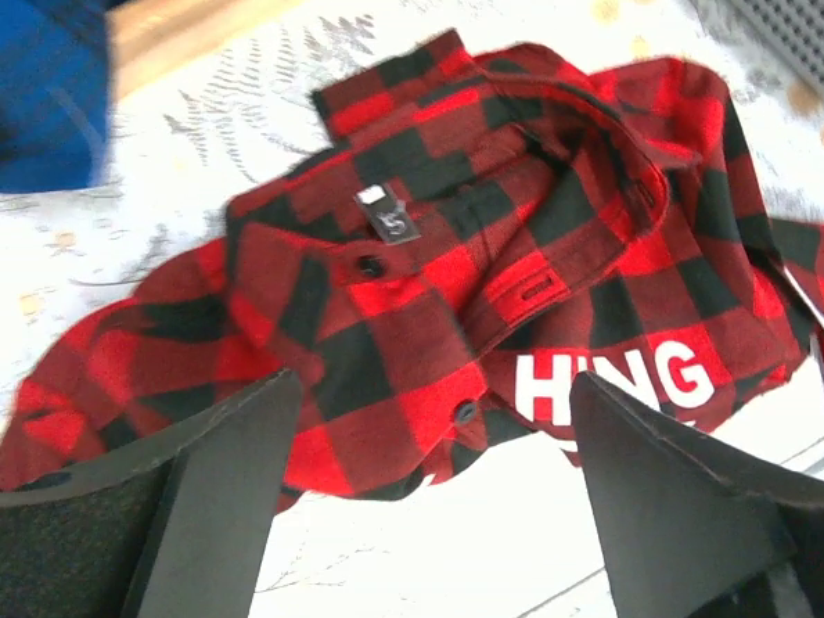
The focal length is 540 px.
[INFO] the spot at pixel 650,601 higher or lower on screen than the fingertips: lower
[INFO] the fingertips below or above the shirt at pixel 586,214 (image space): below
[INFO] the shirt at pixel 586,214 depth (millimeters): 282
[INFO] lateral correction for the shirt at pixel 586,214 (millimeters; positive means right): 78
